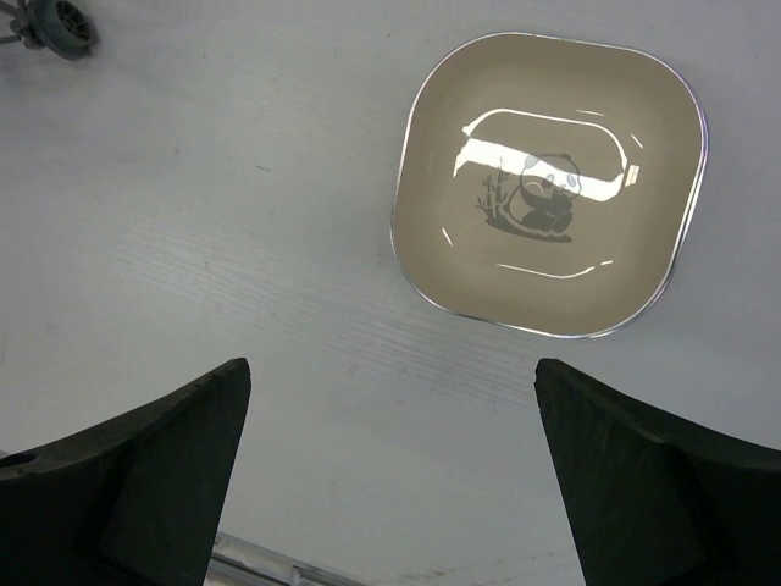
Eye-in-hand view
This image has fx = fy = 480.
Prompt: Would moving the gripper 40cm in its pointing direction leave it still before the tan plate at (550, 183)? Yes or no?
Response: No

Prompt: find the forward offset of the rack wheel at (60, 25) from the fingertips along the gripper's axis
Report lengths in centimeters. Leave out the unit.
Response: 23.3

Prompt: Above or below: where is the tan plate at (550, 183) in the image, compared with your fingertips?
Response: Above

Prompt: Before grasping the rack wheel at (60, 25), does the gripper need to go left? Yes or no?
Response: Yes

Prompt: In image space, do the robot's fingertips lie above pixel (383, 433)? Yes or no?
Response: Yes

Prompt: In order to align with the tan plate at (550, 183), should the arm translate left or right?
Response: right

